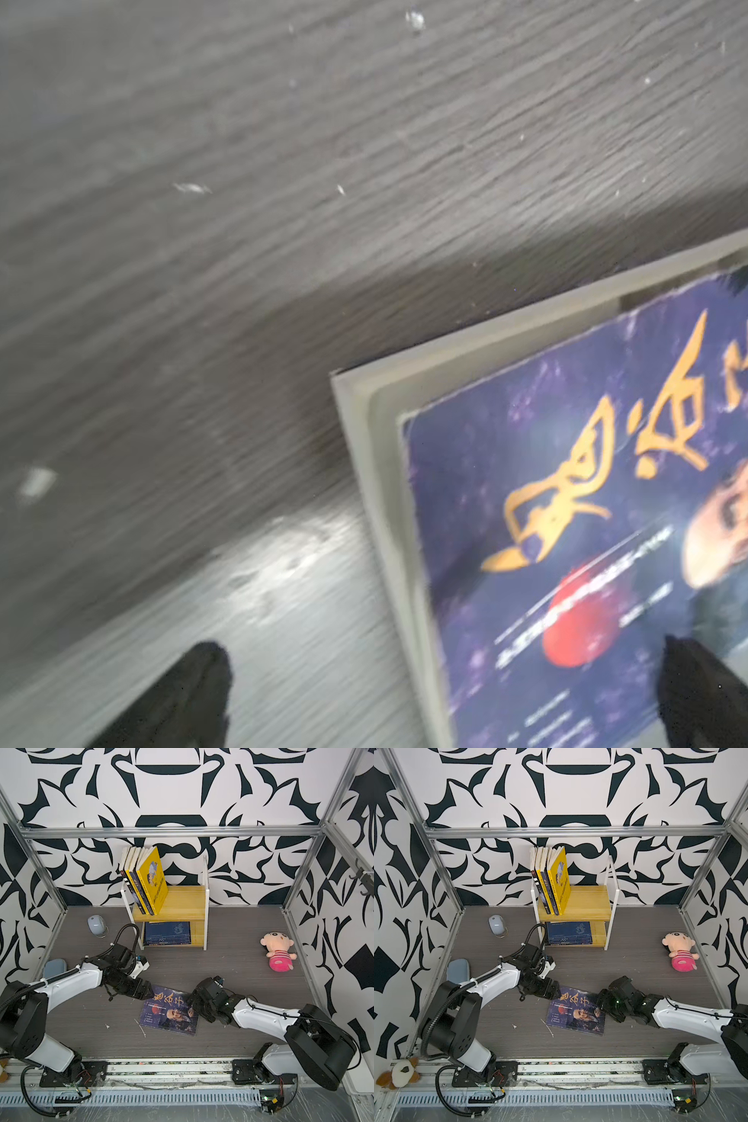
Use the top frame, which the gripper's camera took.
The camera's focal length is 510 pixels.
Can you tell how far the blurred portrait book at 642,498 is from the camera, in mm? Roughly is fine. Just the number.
134
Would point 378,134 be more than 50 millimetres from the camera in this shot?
Yes.
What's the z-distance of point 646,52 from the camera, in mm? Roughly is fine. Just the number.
137
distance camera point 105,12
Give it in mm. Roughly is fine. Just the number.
100
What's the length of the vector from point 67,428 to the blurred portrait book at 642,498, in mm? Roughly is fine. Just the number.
138
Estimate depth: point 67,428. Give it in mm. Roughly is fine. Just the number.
109
